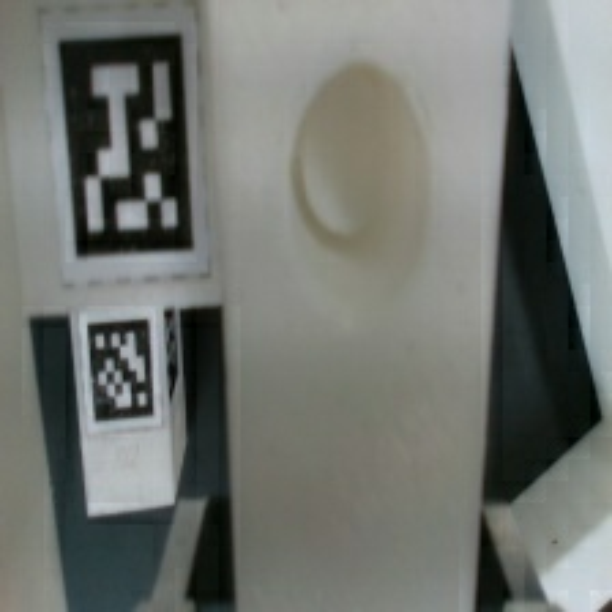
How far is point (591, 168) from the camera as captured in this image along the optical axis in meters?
0.148

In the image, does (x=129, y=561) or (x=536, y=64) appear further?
(x=129, y=561)

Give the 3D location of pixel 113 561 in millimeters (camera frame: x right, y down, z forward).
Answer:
(-88, 65, 193)

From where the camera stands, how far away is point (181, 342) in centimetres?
18.0

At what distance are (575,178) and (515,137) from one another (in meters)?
0.026

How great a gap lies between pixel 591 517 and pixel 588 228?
6.3cm

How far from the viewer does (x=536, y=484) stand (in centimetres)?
18.5

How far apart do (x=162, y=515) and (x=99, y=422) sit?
4.5 cm

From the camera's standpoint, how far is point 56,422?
0.183m

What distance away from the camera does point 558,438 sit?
0.193 metres

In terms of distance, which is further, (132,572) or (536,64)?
(132,572)

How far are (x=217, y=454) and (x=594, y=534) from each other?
15.3cm

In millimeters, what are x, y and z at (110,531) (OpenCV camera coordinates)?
(-88, 57, 191)

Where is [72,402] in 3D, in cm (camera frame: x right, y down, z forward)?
(-10.0, 2.4, 18.2)

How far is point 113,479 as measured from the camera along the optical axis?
160 mm

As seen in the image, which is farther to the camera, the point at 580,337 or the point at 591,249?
the point at 580,337

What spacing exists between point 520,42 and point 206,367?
14.3cm

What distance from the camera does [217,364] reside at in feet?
0.599

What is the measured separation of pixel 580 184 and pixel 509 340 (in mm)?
47

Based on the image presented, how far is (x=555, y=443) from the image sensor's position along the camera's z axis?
7.62 inches

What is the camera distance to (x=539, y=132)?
6.65 inches
